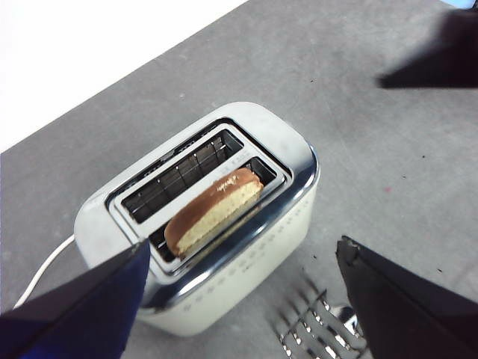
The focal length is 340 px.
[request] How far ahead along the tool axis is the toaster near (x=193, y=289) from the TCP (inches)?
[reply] 5.4
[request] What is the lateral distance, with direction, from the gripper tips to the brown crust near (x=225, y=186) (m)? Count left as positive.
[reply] +0.017
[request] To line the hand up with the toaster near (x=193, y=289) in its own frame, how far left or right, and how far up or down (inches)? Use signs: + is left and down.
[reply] +1.8, +5.0
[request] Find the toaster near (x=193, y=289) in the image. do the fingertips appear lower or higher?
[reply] higher
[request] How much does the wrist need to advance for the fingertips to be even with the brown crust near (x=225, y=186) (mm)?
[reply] 156
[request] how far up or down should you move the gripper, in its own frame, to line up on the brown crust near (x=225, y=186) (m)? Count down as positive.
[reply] +0.036
